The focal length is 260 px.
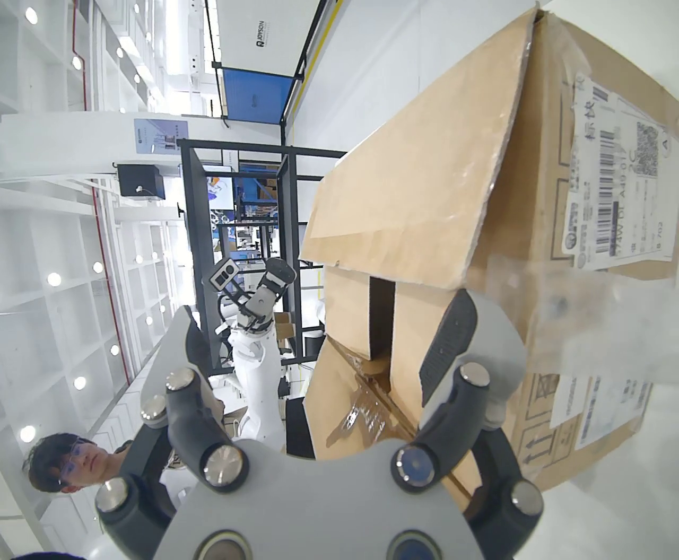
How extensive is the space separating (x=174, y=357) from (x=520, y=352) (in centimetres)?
11.3

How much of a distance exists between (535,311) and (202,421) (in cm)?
13.2

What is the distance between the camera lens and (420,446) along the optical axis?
0.197ft

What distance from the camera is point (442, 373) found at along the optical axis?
0.259ft

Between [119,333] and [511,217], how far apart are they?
581.9 cm

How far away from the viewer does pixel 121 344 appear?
442.5cm

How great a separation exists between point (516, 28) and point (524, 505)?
6.69 inches

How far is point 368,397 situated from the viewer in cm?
24.6

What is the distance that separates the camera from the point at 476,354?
0.249 ft

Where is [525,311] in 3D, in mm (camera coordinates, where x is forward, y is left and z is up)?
(111, -86, -13)

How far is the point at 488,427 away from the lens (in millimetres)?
76

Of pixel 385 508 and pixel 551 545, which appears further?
pixel 551 545

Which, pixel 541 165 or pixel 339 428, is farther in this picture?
pixel 339 428

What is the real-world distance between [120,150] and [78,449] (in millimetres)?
3544

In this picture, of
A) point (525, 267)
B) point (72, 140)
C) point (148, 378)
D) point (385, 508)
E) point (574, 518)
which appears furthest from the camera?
point (72, 140)

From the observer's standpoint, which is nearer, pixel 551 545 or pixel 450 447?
pixel 450 447

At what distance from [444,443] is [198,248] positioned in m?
0.91

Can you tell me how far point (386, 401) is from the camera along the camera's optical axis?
222mm

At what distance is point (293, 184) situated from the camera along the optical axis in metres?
0.87

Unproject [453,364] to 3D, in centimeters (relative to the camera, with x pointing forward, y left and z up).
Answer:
(7.7, -3.7, -2.5)

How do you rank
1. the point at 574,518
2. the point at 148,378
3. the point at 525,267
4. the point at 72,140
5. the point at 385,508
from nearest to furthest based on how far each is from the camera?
the point at 385,508
the point at 148,378
the point at 525,267
the point at 574,518
the point at 72,140

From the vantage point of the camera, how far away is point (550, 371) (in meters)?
0.12

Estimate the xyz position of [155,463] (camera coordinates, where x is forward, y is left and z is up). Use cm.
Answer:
(6.8, 4.8, -4.9)
